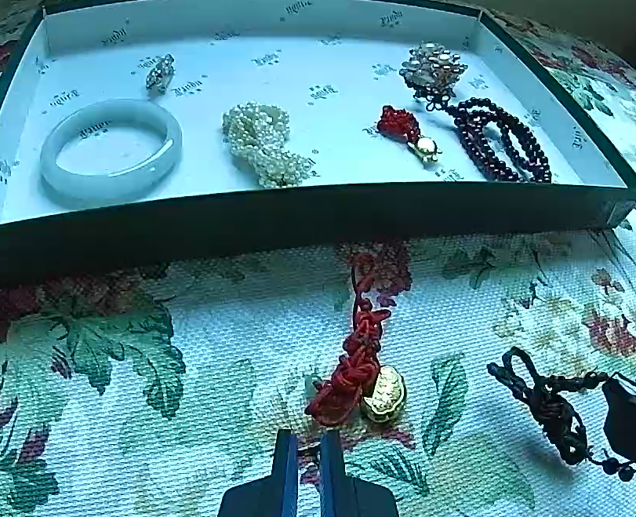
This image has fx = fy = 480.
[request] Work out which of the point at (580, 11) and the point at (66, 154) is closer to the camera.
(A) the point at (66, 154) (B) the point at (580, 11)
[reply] A
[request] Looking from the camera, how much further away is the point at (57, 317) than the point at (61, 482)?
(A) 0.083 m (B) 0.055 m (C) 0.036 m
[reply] C
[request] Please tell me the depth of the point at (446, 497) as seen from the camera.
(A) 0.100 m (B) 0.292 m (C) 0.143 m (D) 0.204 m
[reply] C
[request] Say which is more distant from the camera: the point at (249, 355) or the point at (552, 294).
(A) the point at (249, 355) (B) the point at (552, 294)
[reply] B
